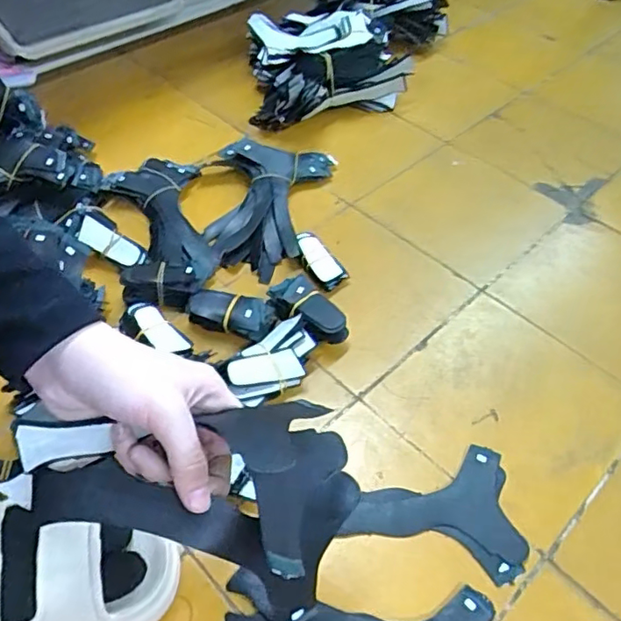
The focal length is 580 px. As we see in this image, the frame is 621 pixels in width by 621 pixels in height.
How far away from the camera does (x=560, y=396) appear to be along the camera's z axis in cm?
53.9

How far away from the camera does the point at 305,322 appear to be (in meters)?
0.564

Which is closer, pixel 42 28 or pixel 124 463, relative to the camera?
pixel 124 463

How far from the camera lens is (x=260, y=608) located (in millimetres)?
430

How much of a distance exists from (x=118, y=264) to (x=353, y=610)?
0.420 meters

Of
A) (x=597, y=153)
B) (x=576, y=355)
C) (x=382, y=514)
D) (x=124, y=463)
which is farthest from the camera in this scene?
(x=597, y=153)

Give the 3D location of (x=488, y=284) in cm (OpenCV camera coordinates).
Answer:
(19.5, -2.8, 63.2)

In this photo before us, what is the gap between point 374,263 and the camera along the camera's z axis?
649 millimetres

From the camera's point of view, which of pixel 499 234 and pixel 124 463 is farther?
pixel 499 234

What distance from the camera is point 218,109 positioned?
0.845m

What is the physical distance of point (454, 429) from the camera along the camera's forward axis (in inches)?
20.68

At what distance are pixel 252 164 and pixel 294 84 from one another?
4.54 inches

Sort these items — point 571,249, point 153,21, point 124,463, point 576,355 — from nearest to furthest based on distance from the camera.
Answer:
point 124,463, point 576,355, point 571,249, point 153,21

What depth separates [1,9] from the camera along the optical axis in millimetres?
741

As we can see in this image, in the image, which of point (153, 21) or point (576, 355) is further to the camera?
point (153, 21)

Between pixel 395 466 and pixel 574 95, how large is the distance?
0.617 meters

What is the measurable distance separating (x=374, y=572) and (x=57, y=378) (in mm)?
286

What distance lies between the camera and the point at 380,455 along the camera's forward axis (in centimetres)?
51.0

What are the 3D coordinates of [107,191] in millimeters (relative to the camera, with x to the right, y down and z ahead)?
(-246, -144, 696)

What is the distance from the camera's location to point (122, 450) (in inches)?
12.70

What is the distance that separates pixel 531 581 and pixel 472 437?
0.123 m

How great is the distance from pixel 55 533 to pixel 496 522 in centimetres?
33.6

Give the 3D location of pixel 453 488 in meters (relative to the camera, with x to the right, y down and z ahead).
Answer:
(0.123, 0.153, 0.492)
